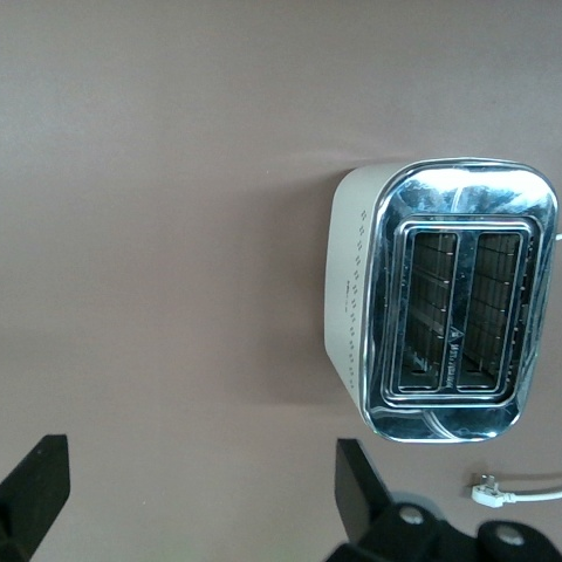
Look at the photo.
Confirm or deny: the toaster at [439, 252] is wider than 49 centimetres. no
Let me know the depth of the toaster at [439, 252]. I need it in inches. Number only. 15.1
